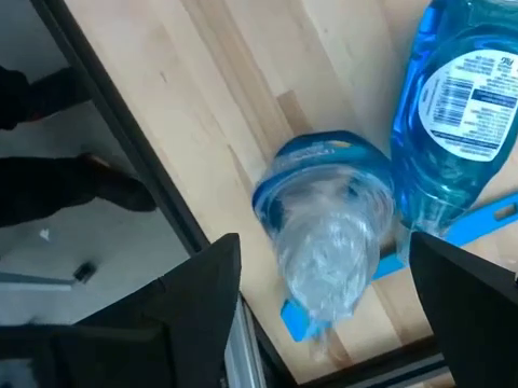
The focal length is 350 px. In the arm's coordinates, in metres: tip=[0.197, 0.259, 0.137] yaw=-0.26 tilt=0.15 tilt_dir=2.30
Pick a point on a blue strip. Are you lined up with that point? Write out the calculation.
Blue strip: at (464, 225)
Where the gripper would land: (337, 190)
Offset right in the image ~ 0.090 m
Offset up in the image ~ -0.044 m
Image right, in the arm's axes = (cos(yaw), sin(yaw)) = (cos(-0.26), sin(-0.26)) = (0.966, -0.257)
Image up, in the arm's axes = (-sin(yaw), cos(yaw)) = (0.257, 0.966)
Move = offset right * image right + offset up * image up = 0.090 * (0.966, -0.257) + (-0.044) * (0.257, 0.966) = (0.076, -0.066) m
New position = tip + move = (0.197, 0.259) + (0.076, -0.066) = (0.273, 0.193) m
Length of the move = sqrt(0.076**2 + (-0.066)**2) = 0.101 m
Lined up (within 0.02 m)? 0.101 >= 0.02, so no
